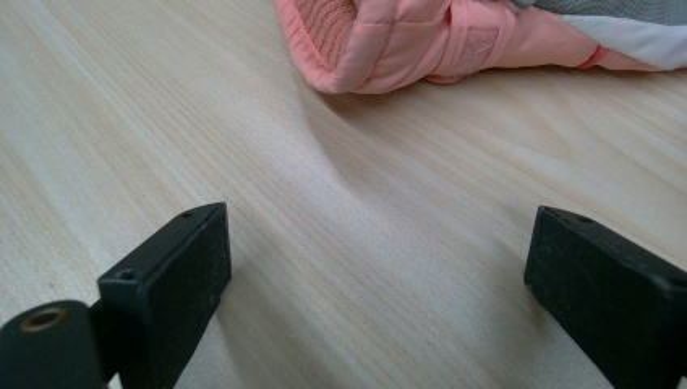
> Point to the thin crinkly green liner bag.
I don't see any thin crinkly green liner bag in this image.
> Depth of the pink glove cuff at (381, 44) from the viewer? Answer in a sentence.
Along the camera's viewing axis, the pink glove cuff at (381, 44) is 0.094 m out.
